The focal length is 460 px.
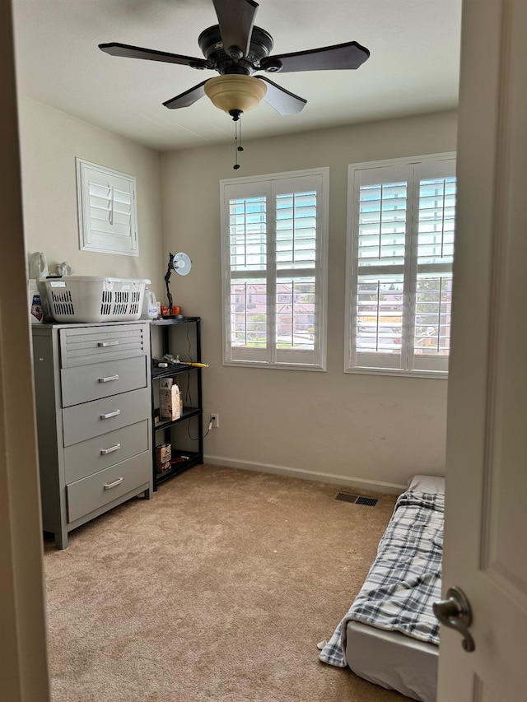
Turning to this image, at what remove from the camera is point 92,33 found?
87.0 inches

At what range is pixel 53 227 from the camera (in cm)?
313

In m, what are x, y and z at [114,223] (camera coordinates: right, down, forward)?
(-1.16, -1.00, 3.63)

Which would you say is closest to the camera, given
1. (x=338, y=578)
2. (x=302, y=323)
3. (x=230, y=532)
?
(x=338, y=578)

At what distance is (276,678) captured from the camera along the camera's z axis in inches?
70.7

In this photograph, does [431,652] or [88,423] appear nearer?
[431,652]

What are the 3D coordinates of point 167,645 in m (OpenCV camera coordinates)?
(-0.41, 1.25, 1.97)

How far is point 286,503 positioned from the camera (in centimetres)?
335

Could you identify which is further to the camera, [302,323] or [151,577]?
[302,323]

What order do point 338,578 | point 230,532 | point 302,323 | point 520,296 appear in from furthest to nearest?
1. point 302,323
2. point 230,532
3. point 338,578
4. point 520,296

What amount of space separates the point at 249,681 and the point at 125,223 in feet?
10.5

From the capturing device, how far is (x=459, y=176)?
734 millimetres

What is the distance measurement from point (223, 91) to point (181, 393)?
2715 millimetres

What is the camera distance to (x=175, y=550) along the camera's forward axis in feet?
8.93

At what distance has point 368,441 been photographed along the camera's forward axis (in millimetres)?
3557

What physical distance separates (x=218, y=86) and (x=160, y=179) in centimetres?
224

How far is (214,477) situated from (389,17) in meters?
3.23

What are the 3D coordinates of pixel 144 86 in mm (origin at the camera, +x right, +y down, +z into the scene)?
(-704, -1570, 2746)

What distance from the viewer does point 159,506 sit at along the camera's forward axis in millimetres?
3297

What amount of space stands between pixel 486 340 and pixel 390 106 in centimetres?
293

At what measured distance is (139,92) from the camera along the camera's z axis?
112 inches

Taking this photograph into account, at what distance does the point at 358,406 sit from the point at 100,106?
2762 mm
